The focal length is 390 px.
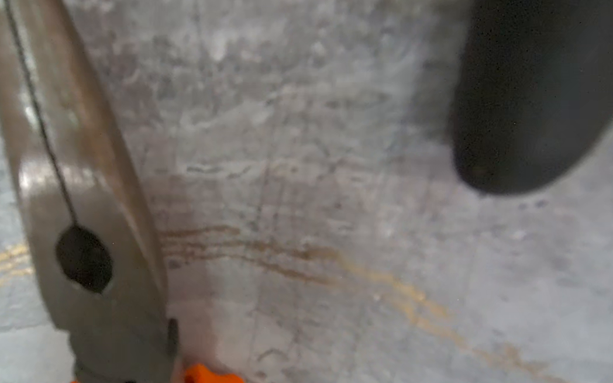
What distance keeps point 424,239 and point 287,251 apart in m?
0.023

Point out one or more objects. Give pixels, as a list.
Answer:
- orange-handled long-nosed pliers [81,200]

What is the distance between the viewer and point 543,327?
0.088m

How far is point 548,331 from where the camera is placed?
0.088 metres

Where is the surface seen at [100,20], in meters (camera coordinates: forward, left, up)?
(0.054, 0.030, 0.023)

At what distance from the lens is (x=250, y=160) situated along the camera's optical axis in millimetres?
66

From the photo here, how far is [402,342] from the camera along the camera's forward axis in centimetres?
8.5

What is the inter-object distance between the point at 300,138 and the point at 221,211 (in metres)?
0.017

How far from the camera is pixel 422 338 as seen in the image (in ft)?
0.279

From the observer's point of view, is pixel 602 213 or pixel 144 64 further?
pixel 602 213

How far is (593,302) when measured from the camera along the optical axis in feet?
0.285

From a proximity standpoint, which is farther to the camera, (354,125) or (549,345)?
(549,345)

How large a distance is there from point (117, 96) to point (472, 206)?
6.0cm

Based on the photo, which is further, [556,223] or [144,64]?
[556,223]

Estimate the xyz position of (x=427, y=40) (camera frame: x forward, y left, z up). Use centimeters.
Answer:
(6.4, -1.5, 1.9)

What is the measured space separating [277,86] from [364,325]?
1.84 inches

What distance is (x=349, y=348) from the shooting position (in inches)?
3.30

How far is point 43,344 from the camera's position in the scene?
0.072 meters
